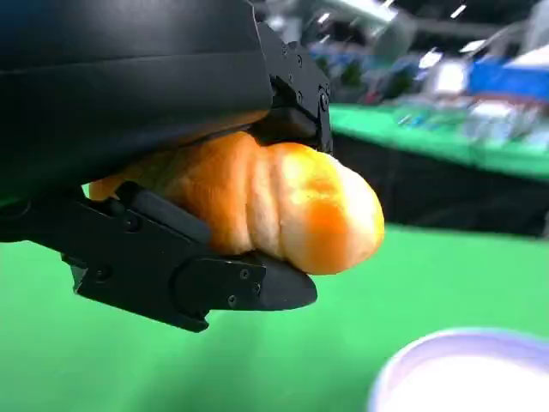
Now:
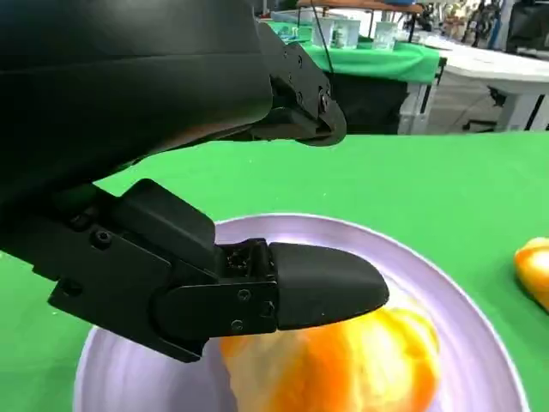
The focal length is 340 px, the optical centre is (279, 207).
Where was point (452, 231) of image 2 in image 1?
out of view
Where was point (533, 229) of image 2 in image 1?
out of view
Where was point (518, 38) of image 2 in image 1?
out of view
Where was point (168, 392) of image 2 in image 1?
out of view
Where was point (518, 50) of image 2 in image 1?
out of view
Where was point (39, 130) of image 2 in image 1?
on the gripper
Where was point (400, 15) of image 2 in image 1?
out of view
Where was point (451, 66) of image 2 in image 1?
out of view
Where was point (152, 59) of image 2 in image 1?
on the gripper
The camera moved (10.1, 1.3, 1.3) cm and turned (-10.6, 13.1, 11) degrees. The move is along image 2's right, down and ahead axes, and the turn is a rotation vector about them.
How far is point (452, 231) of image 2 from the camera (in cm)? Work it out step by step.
Match in image 1: out of view, so can't triangulate
Depth ≈ 28.9 cm
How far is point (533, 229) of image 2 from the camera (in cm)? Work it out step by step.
Match in image 1: out of view, so can't triangulate
Depth ≈ 29.7 cm
